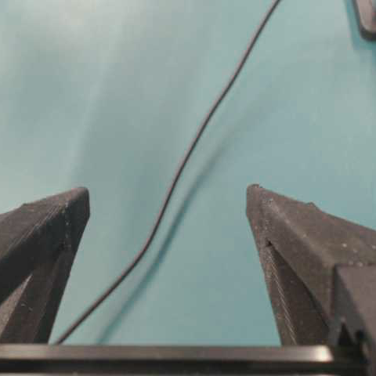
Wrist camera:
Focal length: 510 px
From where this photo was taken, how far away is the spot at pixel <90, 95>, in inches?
14.8 in
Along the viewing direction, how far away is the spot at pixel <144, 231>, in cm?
30.8 cm
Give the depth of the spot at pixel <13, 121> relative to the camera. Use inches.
14.9 in
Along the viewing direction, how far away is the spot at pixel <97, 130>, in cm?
35.7 cm
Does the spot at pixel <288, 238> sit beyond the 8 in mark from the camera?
Nope
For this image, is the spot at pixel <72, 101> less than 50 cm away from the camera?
Yep
